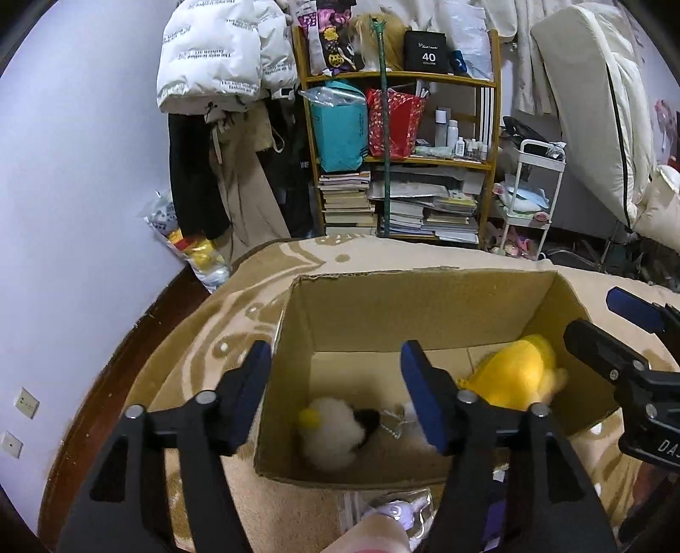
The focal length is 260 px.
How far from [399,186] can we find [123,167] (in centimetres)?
105.6

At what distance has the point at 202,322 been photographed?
0.363 meters

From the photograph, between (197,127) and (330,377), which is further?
(197,127)

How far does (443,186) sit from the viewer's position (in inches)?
36.82

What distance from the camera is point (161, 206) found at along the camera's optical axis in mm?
788

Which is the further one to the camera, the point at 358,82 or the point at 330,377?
the point at 358,82

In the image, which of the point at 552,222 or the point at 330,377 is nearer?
the point at 330,377

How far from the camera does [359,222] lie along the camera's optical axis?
102.6cm

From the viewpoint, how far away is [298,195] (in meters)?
1.017

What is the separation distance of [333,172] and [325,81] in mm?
347

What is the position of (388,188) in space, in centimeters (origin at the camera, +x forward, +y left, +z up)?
(82.7, -17.4, 29.7)

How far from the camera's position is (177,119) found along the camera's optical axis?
62.3cm

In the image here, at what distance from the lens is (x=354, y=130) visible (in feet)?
2.545

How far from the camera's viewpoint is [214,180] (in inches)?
30.94

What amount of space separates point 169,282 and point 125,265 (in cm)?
25.8

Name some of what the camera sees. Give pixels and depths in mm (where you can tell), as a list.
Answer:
- open cardboard box (421, 298): 206 mm
- leaning mattress (595, 106)
- fluffy white plush (334, 432): 196 mm
- yellow plush (517, 377): 154 mm
- white trolley (531, 200): 706 mm
- wooden shelf (410, 160): 843 mm

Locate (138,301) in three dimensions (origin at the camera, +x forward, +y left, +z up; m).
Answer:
(0.832, 0.795, -0.095)

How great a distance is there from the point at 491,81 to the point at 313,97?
612 millimetres
